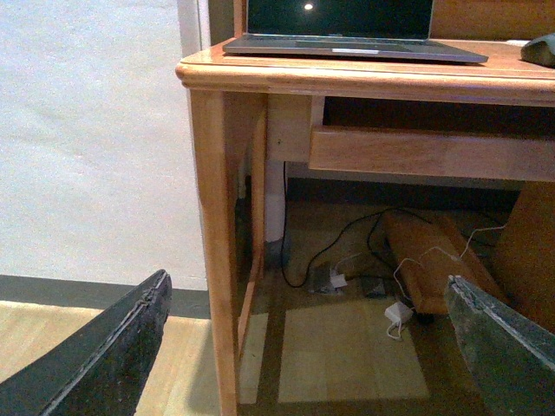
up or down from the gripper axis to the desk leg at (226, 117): down
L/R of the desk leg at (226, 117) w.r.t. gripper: left
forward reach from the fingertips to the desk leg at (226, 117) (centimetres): 31.7
